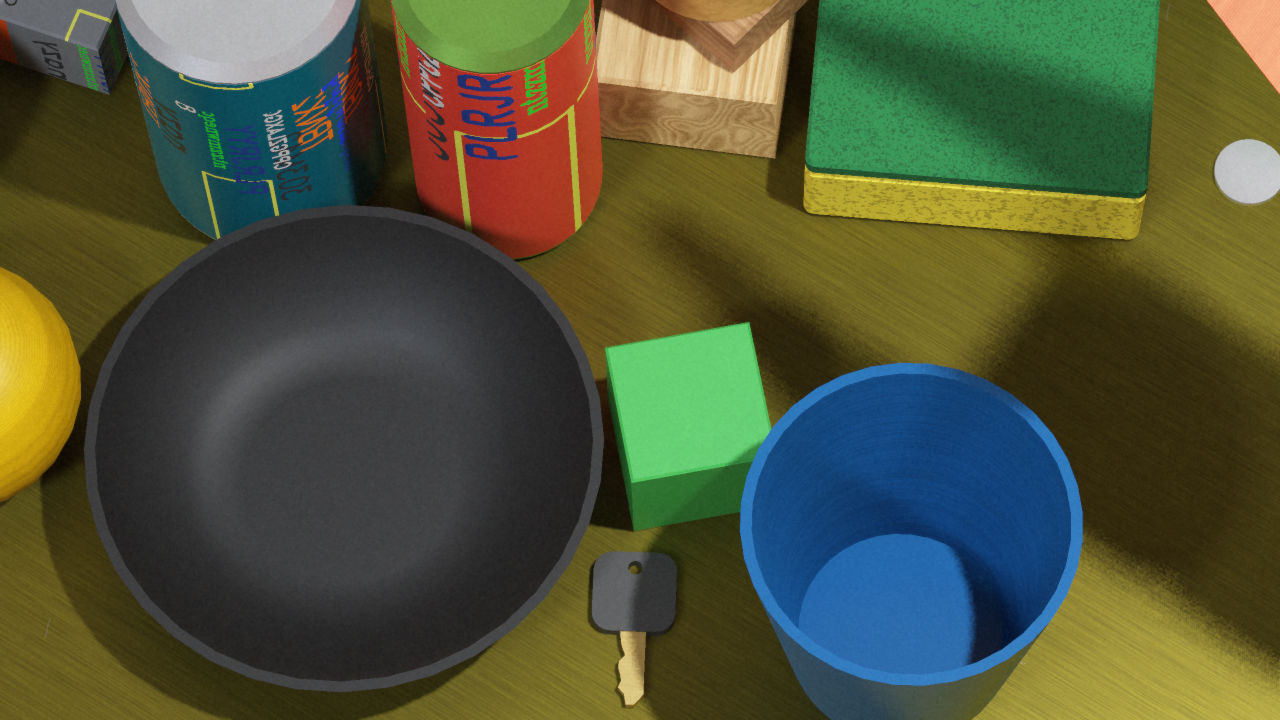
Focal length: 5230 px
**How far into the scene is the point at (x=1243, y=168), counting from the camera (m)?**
1.48 m

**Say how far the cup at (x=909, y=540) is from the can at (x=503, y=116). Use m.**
0.17 m

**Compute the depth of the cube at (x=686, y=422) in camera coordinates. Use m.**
1.42 m

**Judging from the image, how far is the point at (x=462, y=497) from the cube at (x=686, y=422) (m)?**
0.07 m

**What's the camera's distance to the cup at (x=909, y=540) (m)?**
1.44 m

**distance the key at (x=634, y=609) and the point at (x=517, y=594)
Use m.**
0.04 m

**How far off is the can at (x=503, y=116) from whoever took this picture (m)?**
1.38 m

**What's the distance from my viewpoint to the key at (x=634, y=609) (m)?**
1.43 m

